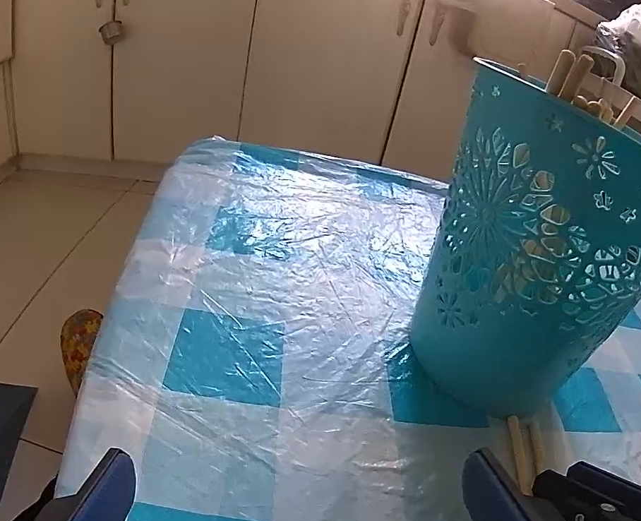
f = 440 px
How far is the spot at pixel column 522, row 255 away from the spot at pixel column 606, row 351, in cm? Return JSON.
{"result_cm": 19.7}
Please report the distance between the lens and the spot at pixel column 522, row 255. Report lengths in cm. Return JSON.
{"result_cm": 16.3}
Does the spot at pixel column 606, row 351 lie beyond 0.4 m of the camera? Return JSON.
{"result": false}
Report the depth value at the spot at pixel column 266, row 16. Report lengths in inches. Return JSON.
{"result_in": 35.8}
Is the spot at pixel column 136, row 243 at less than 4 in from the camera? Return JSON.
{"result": false}
